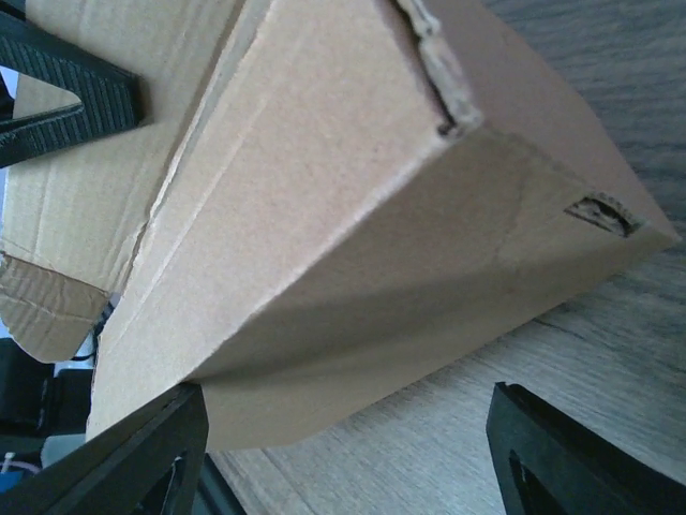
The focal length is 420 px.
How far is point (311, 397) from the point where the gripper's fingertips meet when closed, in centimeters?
4.0

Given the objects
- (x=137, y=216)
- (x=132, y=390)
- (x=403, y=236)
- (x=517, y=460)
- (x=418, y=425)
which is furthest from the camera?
(x=418, y=425)

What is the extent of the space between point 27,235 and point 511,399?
17.6 centimetres

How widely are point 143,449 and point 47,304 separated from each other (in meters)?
0.143

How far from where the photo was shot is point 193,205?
0.336ft

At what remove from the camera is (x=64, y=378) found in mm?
399

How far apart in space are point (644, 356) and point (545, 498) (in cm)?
7.9

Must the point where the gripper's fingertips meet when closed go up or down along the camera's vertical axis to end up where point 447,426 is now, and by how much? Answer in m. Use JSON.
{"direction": "down", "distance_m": 0.036}

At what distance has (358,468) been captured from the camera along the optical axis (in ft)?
0.671

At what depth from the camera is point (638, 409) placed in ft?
0.423

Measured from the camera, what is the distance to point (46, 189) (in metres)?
0.146

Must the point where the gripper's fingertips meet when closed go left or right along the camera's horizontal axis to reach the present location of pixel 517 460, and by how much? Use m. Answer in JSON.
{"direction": "right", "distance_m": 0.033}

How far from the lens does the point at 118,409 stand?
0.138 meters

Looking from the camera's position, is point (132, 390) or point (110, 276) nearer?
point (132, 390)

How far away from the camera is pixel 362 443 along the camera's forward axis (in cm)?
20.6

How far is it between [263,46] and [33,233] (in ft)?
0.439

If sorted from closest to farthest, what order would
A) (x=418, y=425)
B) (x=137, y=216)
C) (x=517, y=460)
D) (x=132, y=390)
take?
(x=517, y=460) → (x=132, y=390) → (x=137, y=216) → (x=418, y=425)

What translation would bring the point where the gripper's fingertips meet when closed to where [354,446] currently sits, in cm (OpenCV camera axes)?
(0.5, 6.1, 11.5)

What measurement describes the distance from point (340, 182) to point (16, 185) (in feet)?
0.474

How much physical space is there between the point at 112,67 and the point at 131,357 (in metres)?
0.089

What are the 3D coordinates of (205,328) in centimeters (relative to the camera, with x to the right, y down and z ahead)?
(-2.8, 1.5, 8.6)

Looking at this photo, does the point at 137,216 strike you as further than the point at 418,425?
No

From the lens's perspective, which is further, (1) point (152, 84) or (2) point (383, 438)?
(2) point (383, 438)

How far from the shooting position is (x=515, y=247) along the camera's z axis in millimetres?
73

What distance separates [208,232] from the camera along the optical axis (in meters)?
0.092

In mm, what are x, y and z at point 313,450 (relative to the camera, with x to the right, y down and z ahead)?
(-15, 106, 230)

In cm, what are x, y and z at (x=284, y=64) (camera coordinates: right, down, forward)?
(-1.0, -3.3, 7.1)
